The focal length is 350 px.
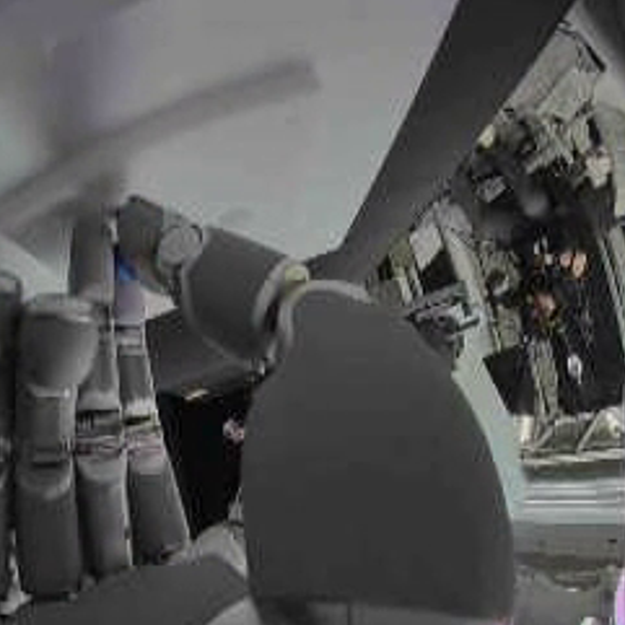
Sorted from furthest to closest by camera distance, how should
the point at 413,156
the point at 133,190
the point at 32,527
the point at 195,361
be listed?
the point at 195,361, the point at 413,156, the point at 133,190, the point at 32,527

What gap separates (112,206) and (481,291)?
3206 mm

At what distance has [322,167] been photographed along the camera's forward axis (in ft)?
0.52

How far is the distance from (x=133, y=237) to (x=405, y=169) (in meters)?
0.16

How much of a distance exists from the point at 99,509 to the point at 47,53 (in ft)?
0.31

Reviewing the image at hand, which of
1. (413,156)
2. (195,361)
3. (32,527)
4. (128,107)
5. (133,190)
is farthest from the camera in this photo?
(195,361)

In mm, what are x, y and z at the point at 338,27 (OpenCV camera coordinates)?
(12, -67, 94)

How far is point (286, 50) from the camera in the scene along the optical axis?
93 mm

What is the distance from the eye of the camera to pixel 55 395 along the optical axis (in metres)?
0.07

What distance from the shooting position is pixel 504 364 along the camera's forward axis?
2.65m

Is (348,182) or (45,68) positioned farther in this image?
(348,182)

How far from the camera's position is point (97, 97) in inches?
2.91

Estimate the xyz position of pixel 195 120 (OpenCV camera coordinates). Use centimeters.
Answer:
(-3.2, -4.7, 9.6)

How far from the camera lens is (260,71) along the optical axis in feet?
0.31

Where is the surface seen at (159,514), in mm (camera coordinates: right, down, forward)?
(-46, 51, 94)

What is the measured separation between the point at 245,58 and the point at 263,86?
0.01 m

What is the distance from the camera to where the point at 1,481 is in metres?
0.05

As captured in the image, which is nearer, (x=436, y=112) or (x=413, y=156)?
(x=436, y=112)

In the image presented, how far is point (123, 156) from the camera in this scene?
0.09 m

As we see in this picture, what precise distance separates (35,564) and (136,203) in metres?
0.09

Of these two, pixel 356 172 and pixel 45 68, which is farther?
pixel 356 172

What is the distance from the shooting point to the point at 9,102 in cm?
5.8

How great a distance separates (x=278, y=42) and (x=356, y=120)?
0.06 metres
